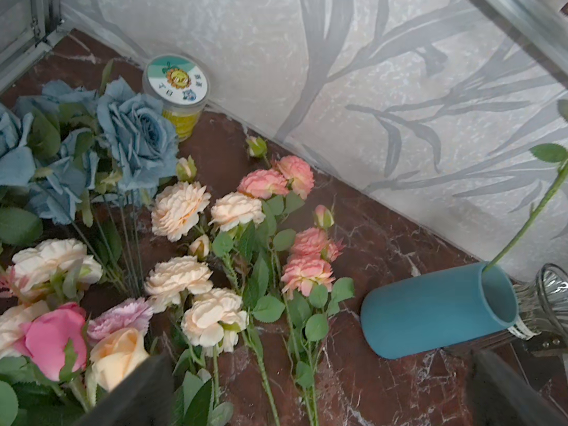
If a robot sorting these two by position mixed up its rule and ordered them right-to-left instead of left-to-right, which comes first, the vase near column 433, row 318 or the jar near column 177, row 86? The vase
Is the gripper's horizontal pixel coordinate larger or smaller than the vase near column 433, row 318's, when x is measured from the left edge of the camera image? Smaller
